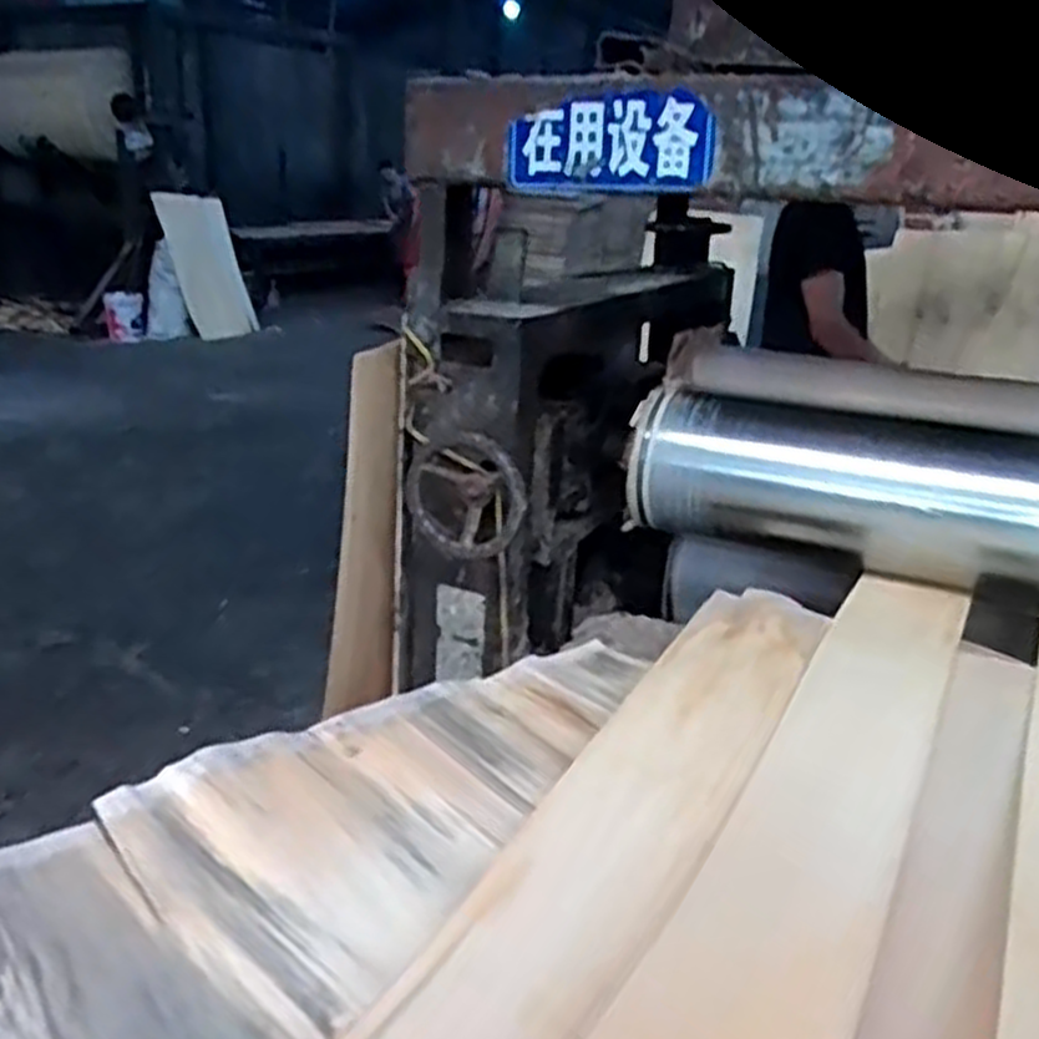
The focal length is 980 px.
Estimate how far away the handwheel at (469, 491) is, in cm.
125.8
